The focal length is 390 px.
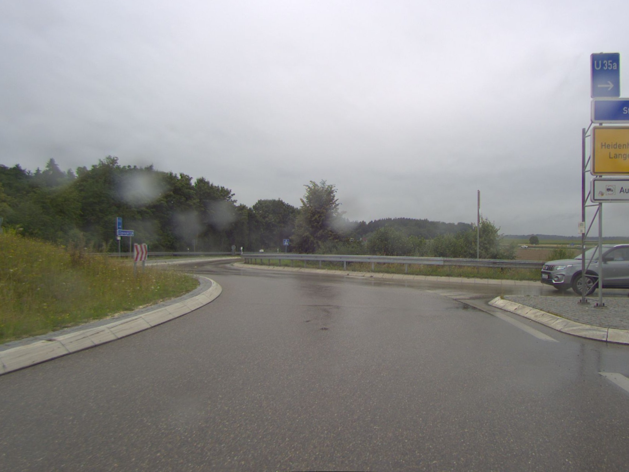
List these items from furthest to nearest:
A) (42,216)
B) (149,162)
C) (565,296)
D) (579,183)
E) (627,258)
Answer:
(149,162)
(42,216)
(627,258)
(565,296)
(579,183)

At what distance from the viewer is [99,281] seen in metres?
10.1

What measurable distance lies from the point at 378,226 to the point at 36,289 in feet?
63.1

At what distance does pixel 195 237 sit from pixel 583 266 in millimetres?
57184

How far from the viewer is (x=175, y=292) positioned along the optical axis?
9.95 metres

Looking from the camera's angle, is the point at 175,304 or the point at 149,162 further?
the point at 149,162

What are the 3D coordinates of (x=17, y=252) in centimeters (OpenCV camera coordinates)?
(-728, 40, 986)

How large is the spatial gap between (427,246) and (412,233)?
15.5 ft

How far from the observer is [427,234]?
25.8 metres

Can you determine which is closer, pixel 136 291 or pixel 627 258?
pixel 136 291

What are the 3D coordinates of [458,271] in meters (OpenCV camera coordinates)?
(6.45, 1.53, 17.01)

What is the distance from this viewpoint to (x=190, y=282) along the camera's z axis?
1220cm

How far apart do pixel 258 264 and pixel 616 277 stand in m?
19.1

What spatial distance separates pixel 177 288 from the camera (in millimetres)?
10684

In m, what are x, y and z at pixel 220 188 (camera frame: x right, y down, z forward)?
(-16.86, -8.27, 70.91)

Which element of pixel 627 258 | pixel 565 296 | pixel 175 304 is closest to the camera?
pixel 175 304

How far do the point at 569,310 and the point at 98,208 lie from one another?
167 feet

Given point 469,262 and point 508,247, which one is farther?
point 508,247

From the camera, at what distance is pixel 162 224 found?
189 feet

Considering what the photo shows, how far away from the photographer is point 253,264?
26122 mm

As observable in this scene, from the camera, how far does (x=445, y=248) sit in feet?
68.9

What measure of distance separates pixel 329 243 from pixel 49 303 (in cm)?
2153

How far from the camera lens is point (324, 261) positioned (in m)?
26.1
